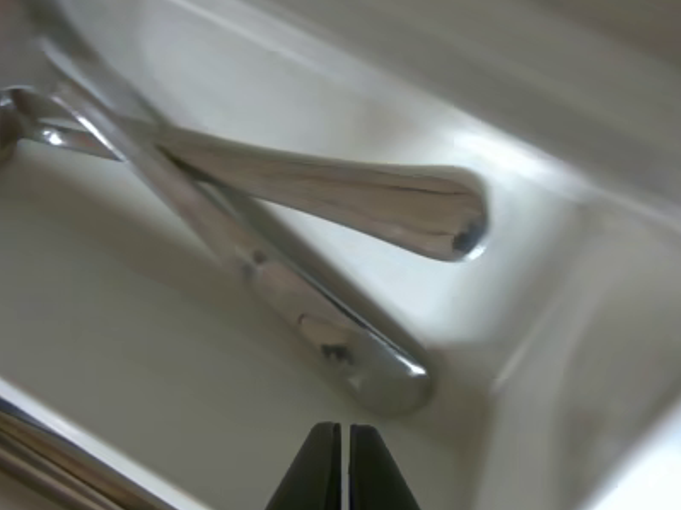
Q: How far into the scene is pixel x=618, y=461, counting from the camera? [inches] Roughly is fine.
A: 4
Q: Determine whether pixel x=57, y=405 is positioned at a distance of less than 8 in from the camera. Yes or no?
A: Yes
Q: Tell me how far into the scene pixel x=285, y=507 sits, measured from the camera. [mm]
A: 65
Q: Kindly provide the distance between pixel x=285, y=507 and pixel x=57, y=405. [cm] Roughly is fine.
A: 8
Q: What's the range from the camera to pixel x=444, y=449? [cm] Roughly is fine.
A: 14
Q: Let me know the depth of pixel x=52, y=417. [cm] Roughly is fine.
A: 12
